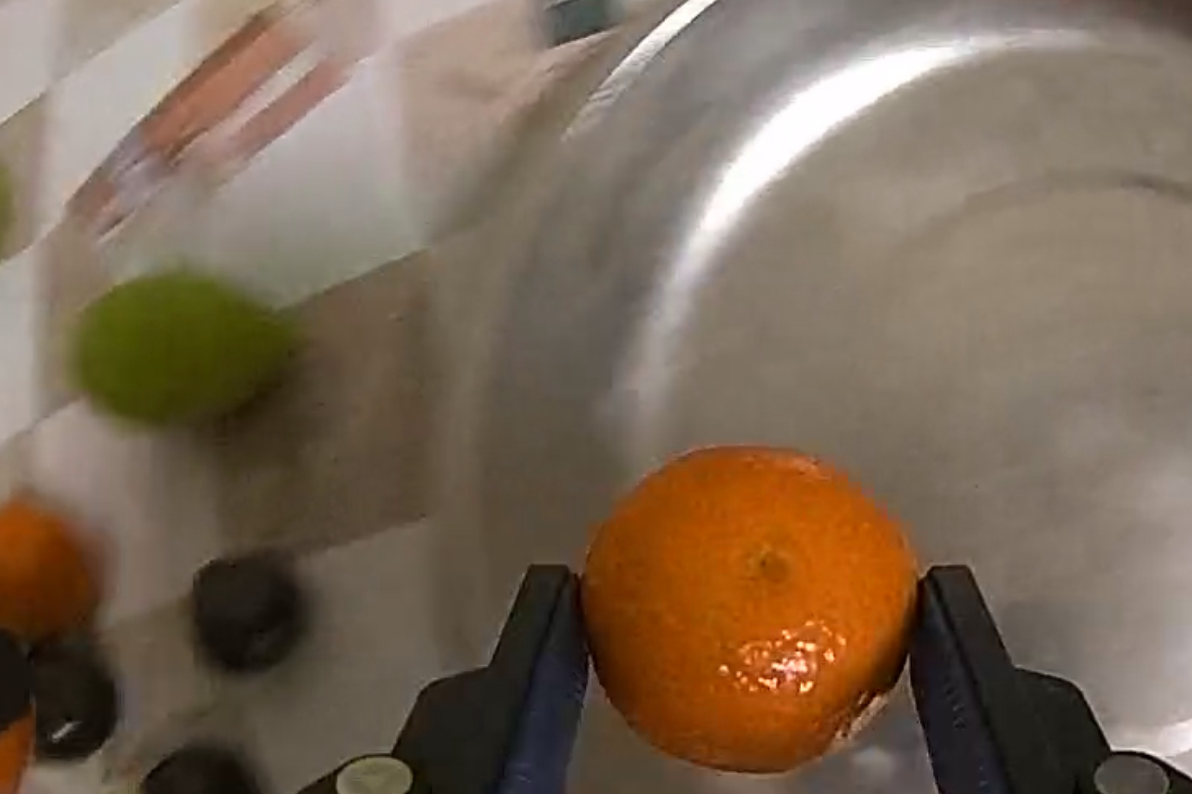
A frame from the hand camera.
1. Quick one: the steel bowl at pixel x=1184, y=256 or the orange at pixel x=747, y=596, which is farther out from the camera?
the steel bowl
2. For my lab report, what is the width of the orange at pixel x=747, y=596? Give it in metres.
around 0.037m
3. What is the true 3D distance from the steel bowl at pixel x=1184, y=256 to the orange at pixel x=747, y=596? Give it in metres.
around 0.128m
